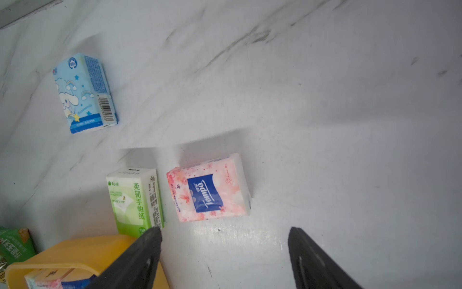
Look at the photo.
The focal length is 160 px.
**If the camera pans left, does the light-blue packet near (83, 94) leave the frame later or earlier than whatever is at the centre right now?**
later

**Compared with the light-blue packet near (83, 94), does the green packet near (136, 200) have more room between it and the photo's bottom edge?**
no

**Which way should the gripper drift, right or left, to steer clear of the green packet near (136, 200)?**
right

